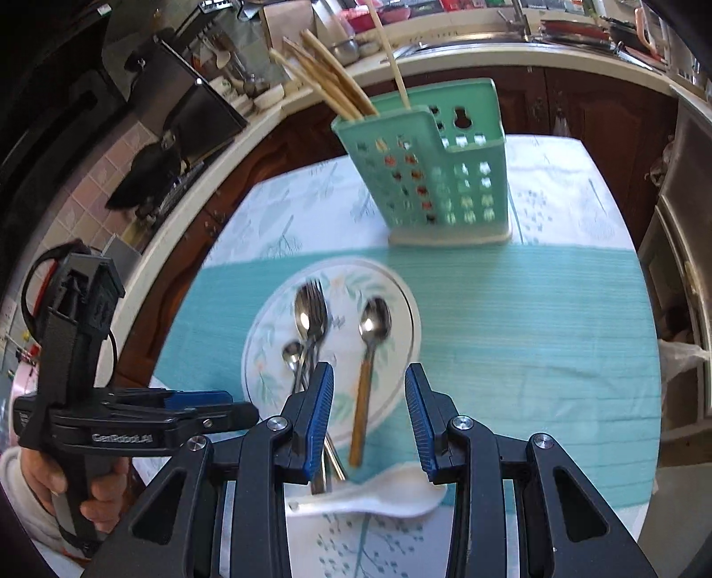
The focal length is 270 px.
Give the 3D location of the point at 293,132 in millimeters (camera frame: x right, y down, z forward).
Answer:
(-235, -546, 717)

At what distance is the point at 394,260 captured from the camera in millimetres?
242

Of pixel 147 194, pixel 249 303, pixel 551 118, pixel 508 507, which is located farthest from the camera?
pixel 147 194

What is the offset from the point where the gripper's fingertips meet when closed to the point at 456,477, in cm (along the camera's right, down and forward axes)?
(2.4, 1.2, -6.8)

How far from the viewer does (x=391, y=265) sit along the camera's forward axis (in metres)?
0.24

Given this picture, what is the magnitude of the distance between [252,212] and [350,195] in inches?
8.32

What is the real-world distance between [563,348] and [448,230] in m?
0.13

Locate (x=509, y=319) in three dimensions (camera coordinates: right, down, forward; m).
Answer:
(0.100, 0.011, 0.171)

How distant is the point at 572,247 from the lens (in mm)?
175

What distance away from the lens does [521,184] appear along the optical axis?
23.7 cm

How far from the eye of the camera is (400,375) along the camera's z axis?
0.609 feet

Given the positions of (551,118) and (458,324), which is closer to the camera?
(458,324)

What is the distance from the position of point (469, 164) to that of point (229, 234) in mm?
422

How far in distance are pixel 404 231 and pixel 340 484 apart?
214 mm

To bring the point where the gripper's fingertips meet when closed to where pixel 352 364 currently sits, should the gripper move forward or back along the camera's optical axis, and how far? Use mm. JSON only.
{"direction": "forward", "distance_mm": 79}

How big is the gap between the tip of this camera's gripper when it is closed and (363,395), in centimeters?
6.5

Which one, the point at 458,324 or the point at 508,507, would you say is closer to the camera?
the point at 508,507

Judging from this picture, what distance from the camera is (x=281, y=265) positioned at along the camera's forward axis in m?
0.30

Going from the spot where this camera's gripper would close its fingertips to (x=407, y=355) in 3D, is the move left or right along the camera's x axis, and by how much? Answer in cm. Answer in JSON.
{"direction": "right", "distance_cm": 2.8}

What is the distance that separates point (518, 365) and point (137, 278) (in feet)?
2.03

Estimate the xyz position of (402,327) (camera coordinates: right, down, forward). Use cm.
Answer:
(2.7, 1.8, 20.4)

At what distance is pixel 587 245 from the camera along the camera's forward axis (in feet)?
0.56

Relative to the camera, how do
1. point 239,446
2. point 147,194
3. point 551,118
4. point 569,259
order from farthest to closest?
point 147,194 > point 551,118 > point 569,259 > point 239,446

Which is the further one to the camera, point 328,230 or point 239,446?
point 328,230

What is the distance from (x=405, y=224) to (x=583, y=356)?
0.18 metres

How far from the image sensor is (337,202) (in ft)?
1.08

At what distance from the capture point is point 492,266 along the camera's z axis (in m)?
0.20
